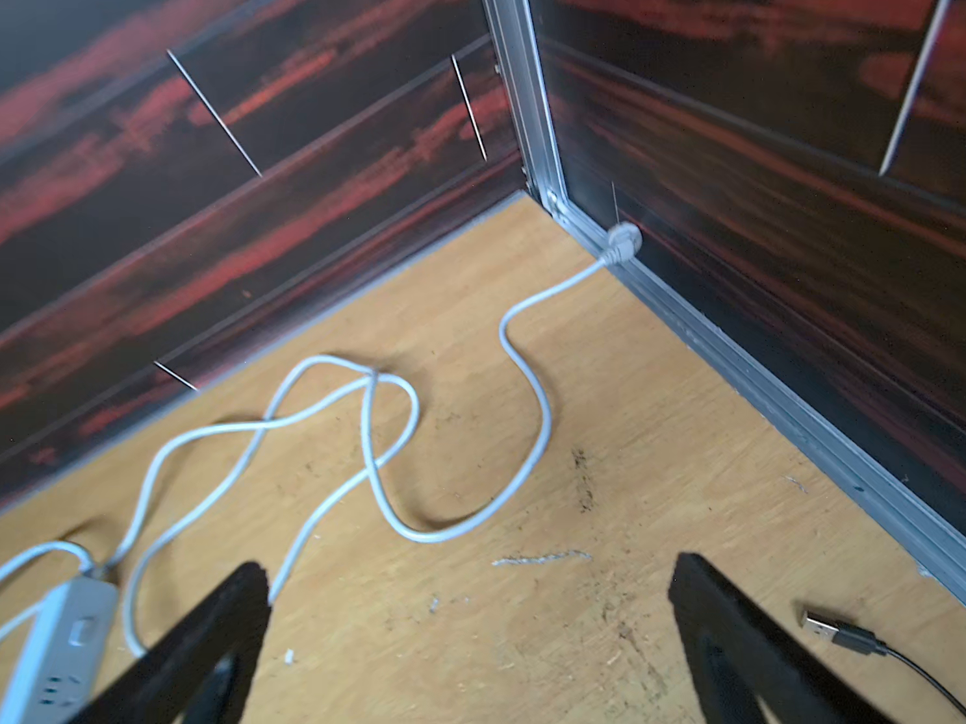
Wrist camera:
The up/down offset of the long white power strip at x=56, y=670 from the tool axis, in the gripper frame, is 266 millimetres down.
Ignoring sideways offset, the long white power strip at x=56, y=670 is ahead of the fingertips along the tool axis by 120 millimetres.
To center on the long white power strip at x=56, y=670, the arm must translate left.
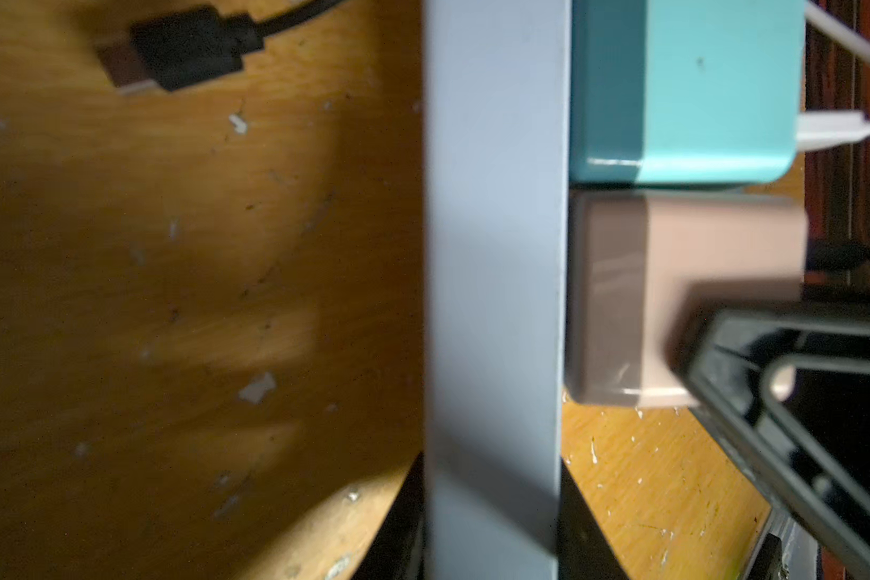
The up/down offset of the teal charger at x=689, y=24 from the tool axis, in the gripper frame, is 95 millimetres up.
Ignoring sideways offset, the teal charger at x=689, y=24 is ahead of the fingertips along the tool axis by 11 millimetres.
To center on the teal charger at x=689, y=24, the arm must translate right.
